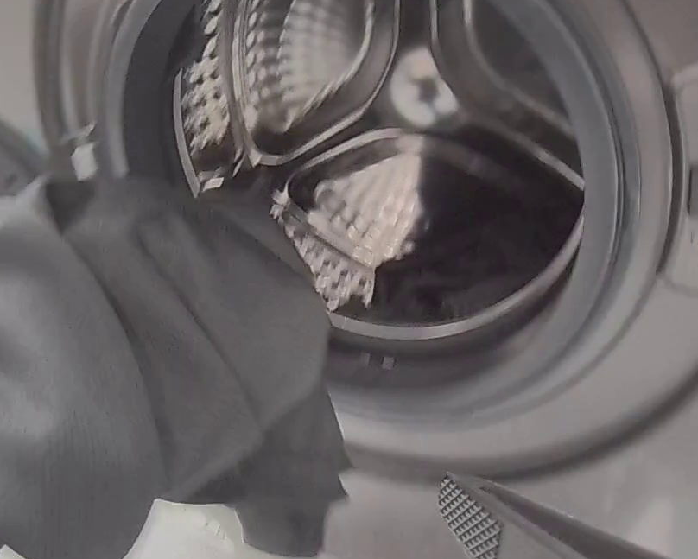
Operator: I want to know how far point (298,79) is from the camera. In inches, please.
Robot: 20.0 inches
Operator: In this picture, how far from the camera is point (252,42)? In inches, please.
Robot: 19.5 inches
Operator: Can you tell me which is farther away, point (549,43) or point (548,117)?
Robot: point (548,117)
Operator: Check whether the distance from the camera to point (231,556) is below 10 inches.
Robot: no
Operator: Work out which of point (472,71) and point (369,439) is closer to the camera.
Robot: point (369,439)
